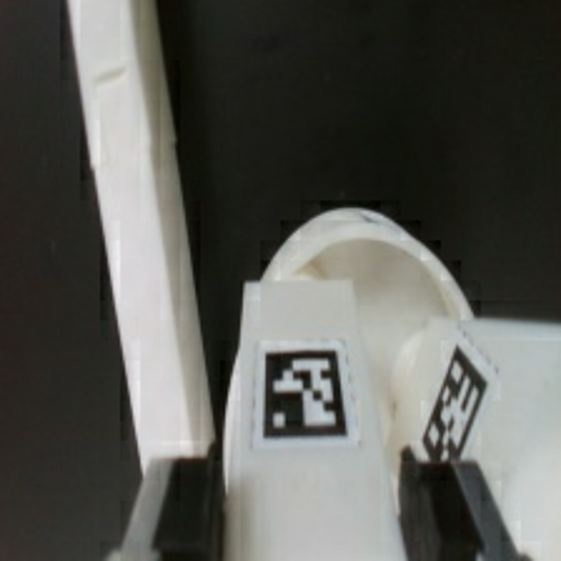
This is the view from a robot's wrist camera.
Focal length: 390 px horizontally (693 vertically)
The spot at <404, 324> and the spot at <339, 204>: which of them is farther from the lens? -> The spot at <339, 204> is more distant.
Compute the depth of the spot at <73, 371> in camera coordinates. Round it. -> Somewhere near 18 cm.
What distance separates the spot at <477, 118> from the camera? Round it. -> Maybe 16 cm.
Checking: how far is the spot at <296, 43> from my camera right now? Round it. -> 16 cm or so.
